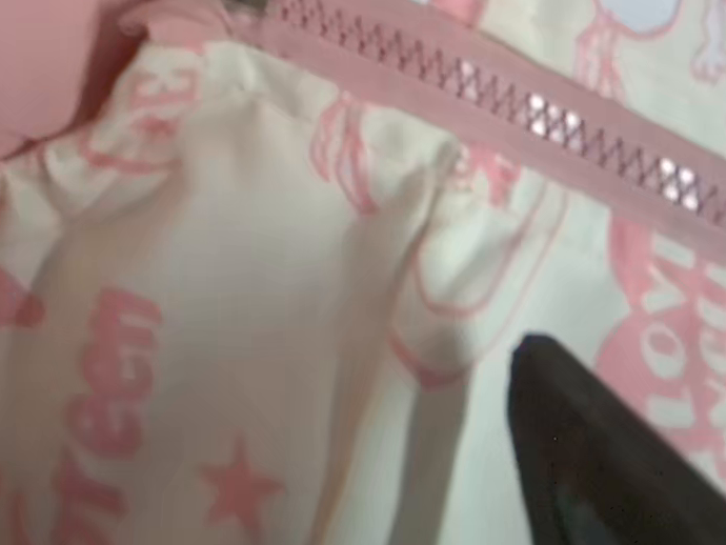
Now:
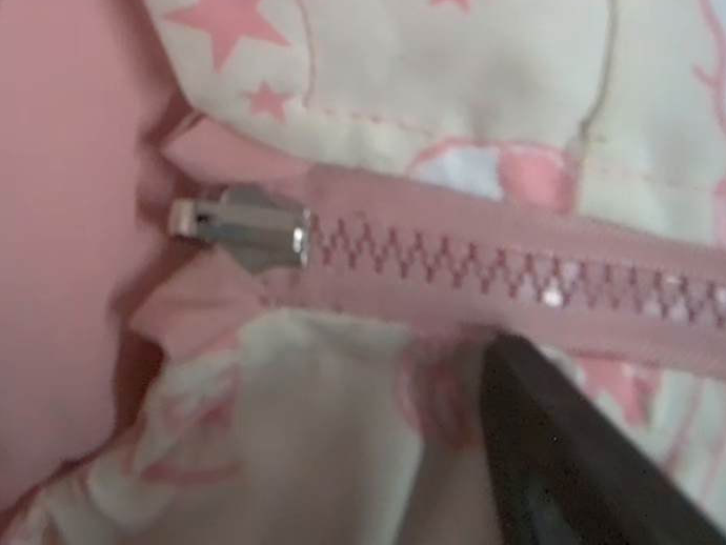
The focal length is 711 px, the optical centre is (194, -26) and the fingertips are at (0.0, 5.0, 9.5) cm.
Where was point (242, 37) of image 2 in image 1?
out of view
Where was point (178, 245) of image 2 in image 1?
out of view
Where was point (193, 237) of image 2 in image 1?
out of view
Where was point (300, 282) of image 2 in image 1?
[260, 27]
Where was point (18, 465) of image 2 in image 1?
out of view
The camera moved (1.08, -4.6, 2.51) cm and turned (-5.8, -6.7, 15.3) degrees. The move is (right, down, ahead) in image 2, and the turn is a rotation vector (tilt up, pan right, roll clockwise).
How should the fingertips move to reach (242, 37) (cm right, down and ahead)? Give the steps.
Match in image 1: out of view, so can't triangulate
Depth: about 9.6 cm
Right of the camera = (x - centre x) * depth / focal length = (242 - 194) * 9.6 / 711 = 0.6 cm
Down from the camera = (y - centre y) * depth / focal length = (37 - (-26)) * 9.6 / 711 = 0.9 cm
From the fingertips = (right, down, depth) - fingertips = (0.6, 0.9, 9.6) - (0.0, 5.0, 9.5) = (0.6, -4.1, 0.1) cm
Between the fingers? no
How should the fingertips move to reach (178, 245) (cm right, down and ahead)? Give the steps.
Match in image 1: out of view, so can't triangulate
Depth: about 10.5 cm
Right of the camera: about -0.2 cm
Down from the camera: about 3.7 cm
From the fingertips = (right, down, depth) - fingertips = (-0.2, 3.7, 10.5) - (0.0, 5.0, 9.5) = (-0.2, -1.3, 1.0) cm
Between the fingers? maybe
